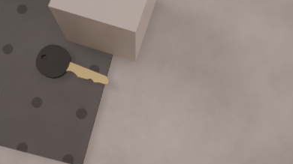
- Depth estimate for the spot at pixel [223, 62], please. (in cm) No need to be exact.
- Looks like 23 cm.
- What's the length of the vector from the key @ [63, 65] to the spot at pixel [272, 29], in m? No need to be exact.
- Roughly 0.16 m in a straight line.
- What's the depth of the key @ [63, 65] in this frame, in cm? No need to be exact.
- It's roughly 22 cm from the lens.
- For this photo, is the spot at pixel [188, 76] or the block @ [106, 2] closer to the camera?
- It's the block @ [106, 2].
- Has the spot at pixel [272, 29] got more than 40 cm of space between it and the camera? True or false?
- False.
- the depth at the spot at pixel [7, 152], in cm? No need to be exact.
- Looks like 21 cm.
